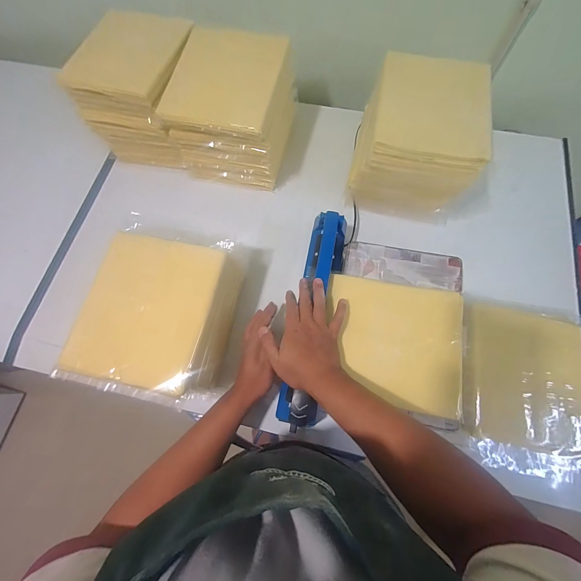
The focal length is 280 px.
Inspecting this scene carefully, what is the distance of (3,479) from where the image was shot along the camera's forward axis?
1.313m

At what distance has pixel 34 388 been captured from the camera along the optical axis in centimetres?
139.4

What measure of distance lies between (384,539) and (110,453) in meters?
1.928

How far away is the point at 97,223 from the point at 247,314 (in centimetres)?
43.8

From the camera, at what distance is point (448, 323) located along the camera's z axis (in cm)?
47.1

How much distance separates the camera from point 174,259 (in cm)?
48.9

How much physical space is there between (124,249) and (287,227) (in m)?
0.338

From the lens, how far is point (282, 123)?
65.4cm

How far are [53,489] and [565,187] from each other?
2353 mm

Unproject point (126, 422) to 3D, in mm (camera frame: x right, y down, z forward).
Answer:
(-976, 783, 1688)

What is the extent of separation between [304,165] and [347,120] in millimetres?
165

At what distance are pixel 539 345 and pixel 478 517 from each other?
388mm

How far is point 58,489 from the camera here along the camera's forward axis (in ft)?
4.774

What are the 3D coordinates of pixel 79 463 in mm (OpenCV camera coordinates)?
(-1140, 936, 1533)

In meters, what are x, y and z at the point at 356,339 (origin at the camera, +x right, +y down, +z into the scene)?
(0.110, 0.081, 0.468)

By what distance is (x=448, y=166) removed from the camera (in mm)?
499

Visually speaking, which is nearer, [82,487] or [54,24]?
[54,24]

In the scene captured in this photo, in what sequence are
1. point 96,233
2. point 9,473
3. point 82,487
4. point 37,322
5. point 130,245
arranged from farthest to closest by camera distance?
point 82,487 → point 9,473 → point 96,233 → point 37,322 → point 130,245

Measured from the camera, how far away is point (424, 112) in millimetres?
499

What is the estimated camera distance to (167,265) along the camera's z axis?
1.594 feet

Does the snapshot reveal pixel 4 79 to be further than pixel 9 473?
No

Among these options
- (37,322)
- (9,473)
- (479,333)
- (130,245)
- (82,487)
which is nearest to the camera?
(130,245)

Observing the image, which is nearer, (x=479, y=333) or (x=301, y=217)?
(x=479, y=333)
